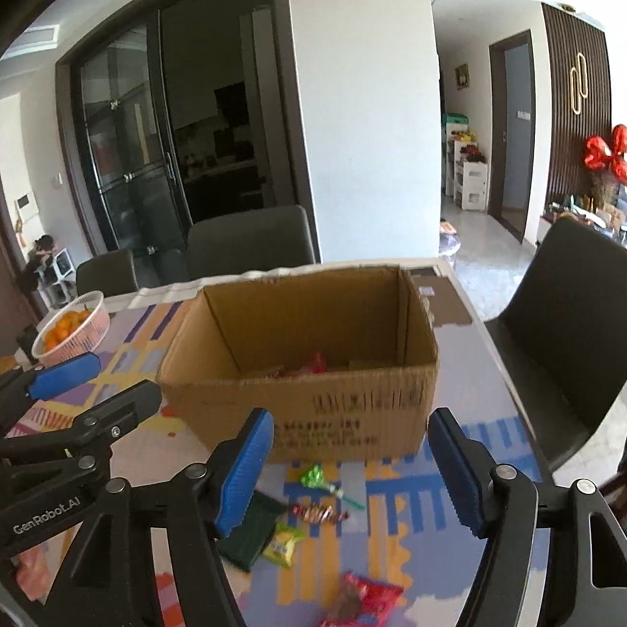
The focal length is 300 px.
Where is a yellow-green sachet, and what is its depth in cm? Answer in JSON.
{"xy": [283, 544], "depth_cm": 21.9}
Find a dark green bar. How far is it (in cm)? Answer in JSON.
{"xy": [249, 531], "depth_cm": 23.2}
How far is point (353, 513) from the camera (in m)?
0.255
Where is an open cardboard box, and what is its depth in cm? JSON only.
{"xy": [361, 415], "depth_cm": 23.1}
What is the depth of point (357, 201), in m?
1.270
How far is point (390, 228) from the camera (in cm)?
135.3
